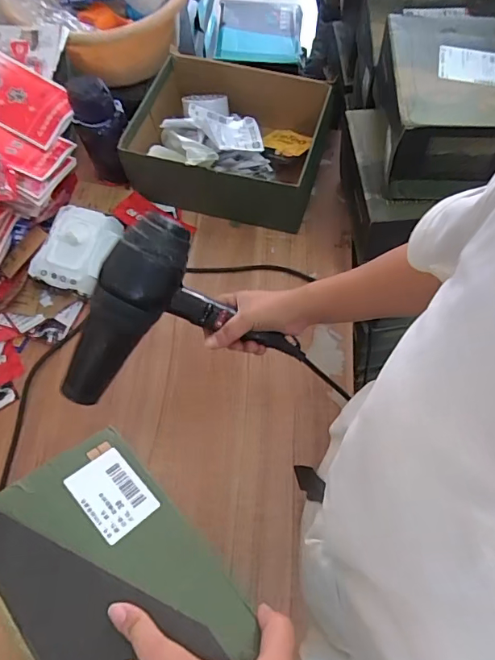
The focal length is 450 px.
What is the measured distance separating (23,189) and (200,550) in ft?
2.162

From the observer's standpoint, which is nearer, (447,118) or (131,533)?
(131,533)

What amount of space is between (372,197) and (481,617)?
0.579 m

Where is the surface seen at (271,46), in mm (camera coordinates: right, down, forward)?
(95, -1030, 1625)

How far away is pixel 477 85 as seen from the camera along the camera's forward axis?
0.586m

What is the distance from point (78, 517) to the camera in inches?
14.48

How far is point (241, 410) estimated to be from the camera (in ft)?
2.390

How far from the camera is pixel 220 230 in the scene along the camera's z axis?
856mm

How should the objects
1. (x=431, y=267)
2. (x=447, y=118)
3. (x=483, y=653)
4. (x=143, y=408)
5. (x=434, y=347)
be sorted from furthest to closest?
(x=143, y=408)
(x=447, y=118)
(x=431, y=267)
(x=434, y=347)
(x=483, y=653)

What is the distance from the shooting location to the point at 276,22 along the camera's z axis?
5.595ft

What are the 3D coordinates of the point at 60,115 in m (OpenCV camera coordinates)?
(-0.316, -0.371, 0.816)

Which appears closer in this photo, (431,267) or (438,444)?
(438,444)

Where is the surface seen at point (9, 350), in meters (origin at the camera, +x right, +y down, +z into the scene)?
(-0.383, 0.032, 0.794)

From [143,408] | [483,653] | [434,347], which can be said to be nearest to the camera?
[483,653]

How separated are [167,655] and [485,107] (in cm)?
66.5

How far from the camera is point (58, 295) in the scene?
81.8cm

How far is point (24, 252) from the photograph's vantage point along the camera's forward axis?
797 millimetres

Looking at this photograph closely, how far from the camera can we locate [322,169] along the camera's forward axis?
0.901 metres

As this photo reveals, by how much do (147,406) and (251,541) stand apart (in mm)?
259

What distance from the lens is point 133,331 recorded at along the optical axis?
547 millimetres

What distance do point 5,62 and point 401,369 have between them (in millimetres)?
893

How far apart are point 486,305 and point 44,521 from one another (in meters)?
0.345

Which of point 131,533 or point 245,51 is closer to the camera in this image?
point 131,533
